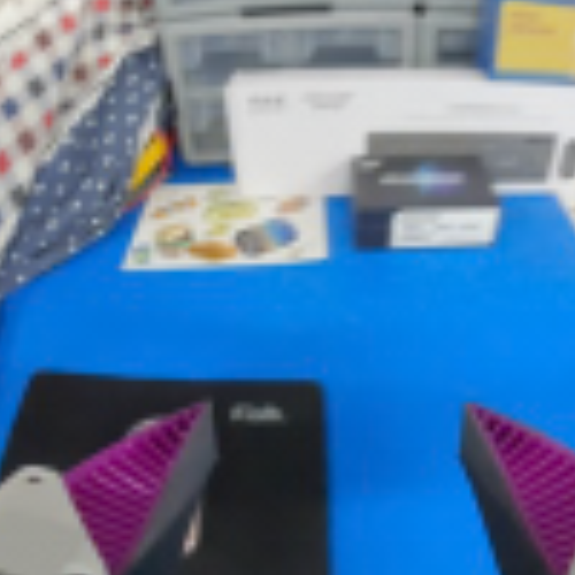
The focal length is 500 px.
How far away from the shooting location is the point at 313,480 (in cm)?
33.2

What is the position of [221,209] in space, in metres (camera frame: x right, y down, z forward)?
(-0.076, -0.087, 0.566)

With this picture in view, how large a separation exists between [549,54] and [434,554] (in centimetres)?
46.6

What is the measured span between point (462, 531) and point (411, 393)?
0.121 meters

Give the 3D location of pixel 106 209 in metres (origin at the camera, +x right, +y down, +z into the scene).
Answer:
(-0.200, -0.080, 0.525)

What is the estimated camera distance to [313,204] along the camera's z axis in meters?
0.557

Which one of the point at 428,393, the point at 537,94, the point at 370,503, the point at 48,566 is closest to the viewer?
the point at 48,566

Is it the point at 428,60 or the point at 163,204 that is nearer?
the point at 428,60

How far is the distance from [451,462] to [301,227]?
0.969 feet

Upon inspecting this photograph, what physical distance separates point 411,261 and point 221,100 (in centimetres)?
28.9

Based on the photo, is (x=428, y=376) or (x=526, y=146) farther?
(x=526, y=146)

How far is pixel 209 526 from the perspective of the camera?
0.311 metres

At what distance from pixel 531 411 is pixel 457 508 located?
4.03 inches

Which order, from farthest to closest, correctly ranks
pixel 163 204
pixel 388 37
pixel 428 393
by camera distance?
pixel 163 204, pixel 388 37, pixel 428 393

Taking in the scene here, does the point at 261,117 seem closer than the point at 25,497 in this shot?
No

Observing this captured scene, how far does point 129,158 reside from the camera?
529 millimetres

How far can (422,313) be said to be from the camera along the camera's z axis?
43.5 cm

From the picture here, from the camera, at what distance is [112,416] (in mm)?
379

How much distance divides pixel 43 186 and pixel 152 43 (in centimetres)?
21.7

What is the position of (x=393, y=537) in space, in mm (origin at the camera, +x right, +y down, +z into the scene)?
(66, 168, 298)

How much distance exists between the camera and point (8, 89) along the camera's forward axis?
428 millimetres

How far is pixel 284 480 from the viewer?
13.12 inches

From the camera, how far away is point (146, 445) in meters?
0.130
